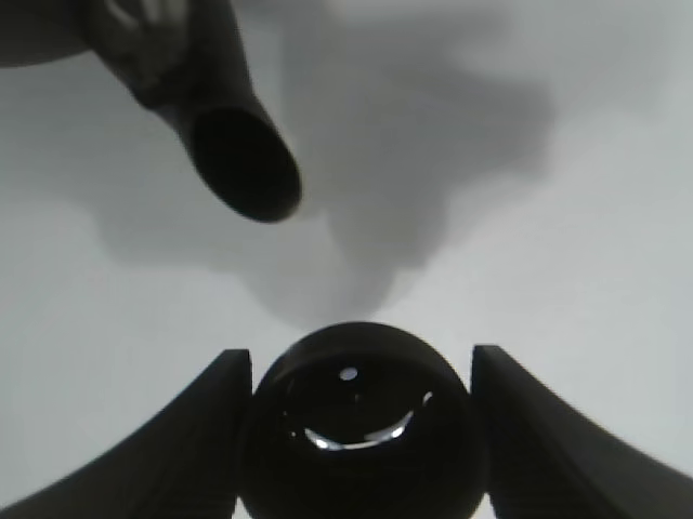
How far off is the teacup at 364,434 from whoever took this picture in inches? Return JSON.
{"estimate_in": 5}

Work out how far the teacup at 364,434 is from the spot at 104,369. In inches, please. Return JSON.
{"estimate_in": 4}

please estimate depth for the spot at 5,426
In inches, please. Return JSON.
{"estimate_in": 7}

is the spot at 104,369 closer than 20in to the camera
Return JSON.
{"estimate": true}

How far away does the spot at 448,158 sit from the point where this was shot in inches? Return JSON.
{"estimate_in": 7}

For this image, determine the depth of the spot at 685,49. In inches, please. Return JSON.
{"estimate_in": 7}

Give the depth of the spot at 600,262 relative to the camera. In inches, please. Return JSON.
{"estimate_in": 7}

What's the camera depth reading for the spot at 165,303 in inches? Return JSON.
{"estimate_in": 7}

